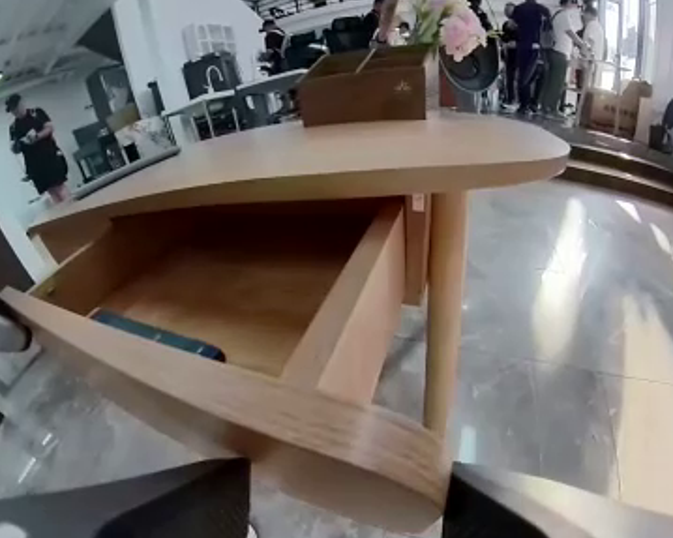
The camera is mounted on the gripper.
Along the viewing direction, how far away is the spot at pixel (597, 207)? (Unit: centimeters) About 117.0 centimeters
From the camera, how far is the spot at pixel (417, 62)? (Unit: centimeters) About 39.0 centimeters
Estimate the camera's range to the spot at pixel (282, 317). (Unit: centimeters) About 22.7 centimeters
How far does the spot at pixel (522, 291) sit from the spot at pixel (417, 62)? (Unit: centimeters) About 62.9 centimeters
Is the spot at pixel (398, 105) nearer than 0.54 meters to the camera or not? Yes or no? Yes
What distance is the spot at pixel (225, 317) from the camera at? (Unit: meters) About 0.239 meters
